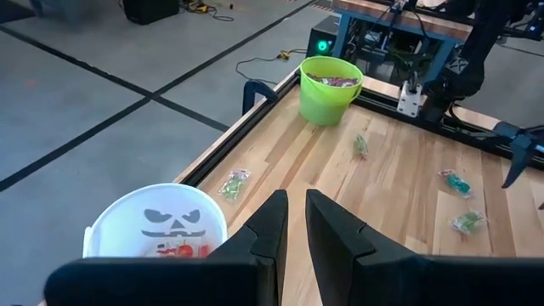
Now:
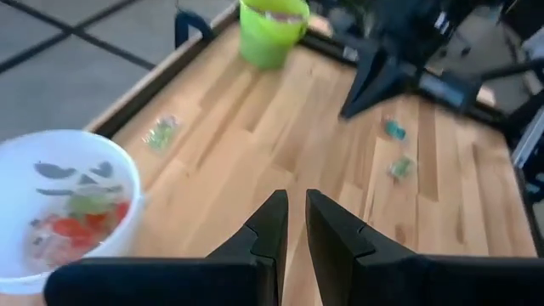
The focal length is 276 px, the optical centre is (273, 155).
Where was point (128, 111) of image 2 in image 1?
[208, 166]
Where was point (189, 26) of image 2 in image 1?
[256, 93]
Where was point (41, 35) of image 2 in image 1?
[127, 101]
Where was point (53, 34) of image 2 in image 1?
[136, 100]
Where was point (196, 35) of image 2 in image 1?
[262, 100]
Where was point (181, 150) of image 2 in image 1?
[251, 200]
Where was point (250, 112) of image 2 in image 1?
[311, 166]
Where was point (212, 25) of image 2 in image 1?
[275, 91]
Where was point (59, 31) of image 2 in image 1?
[141, 97]
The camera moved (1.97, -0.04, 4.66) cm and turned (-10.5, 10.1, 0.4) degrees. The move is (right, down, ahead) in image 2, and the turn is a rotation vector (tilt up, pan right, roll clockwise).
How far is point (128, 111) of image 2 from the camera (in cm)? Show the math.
In image 1: (208, 166)
Lens distortion: small
With the camera's turn undone = (208, 166) rotated by (10.5, -10.1, -0.4) degrees = (153, 115)
Disparity in x = 153 - 128 = 25 px
Pixels from centre = 153 - 273 = -120 px
Depth = (focal length · move right - pixels from centre · move ahead) / disparity = (276 · 1.97 - (-120) · 4.66) / 25 = (543.72 - (-559.2)) / 25 = 1102.92 / 25 = 44.1 cm
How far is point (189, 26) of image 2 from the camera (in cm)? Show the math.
In image 1: (256, 93)
Lens distortion: small
With the camera's turn undone = (256, 93) rotated by (10.5, -10.1, -0.4) degrees = (203, 34)
Disparity in x = 203 - 189 = 14 px
Pixels from centre = 203 - 273 = -70 px
Depth = (focal length · move right - pixels from centre · move ahead) / disparity = (276 · 1.97 - (-70) · 4.66) / 14 = (543.72 - (-326.2)) / 14 = 869.92 / 14 = 62.1 cm
